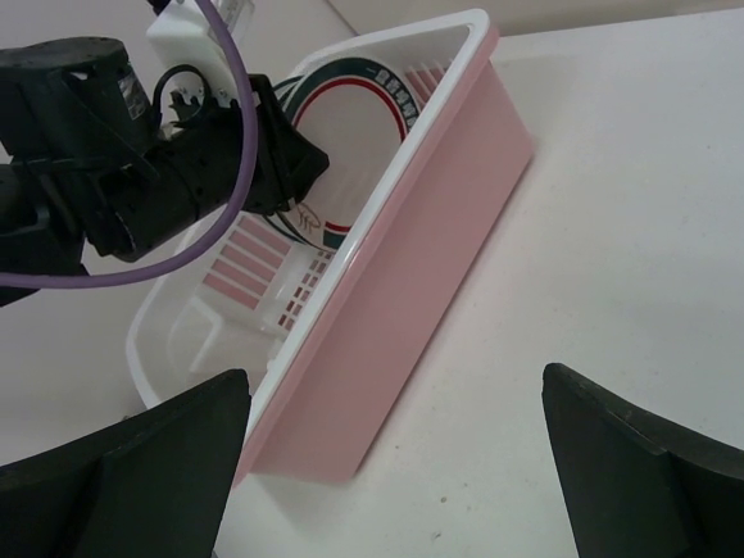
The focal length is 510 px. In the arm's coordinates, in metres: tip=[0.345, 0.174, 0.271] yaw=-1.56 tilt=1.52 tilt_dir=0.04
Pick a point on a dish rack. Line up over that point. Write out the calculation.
Dish rack: at (329, 332)
Going straight down, the gripper lands at: (637, 533)
Offset right in the picture: about -0.153 m
Offset up in the picture: about 0.140 m
Picture right, in the arm's axes = (cos(yaw), sin(yaw)) = (cos(-1.56), sin(-1.56)) = (0.011, -1.000)
Picture up, in the arm's axes = (-sin(yaw), cos(yaw)) = (1.000, 0.011)
Move = offset right * picture right + offset up * picture up = -0.153 * (0.011, -1.000) + 0.140 * (1.000, 0.011) = (0.138, 0.155) m
Target = tip + move = (0.345, 0.174) + (0.138, 0.155) = (0.483, 0.329) m
Length of the move = sqrt(0.138^2 + 0.155^2) = 0.208 m
Lined up before the move (within 0.02 m)? 0.208 >= 0.02, so no
